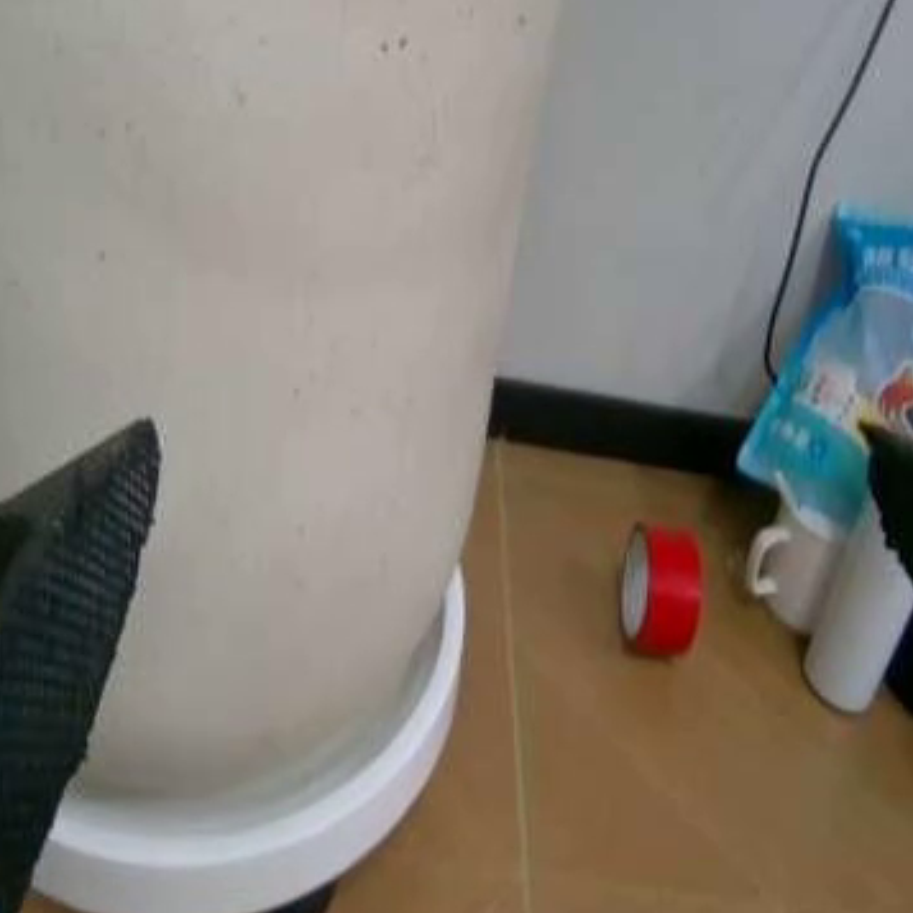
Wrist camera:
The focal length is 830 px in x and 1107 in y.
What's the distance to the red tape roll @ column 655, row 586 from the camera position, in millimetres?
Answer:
I'd say 754 mm.
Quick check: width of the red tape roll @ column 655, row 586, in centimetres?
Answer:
About 7.6 cm.
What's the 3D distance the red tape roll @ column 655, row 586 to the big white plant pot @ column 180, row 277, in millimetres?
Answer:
Around 547 mm.
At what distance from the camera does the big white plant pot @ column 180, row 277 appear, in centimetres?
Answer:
Somewhere near 32.8 cm.
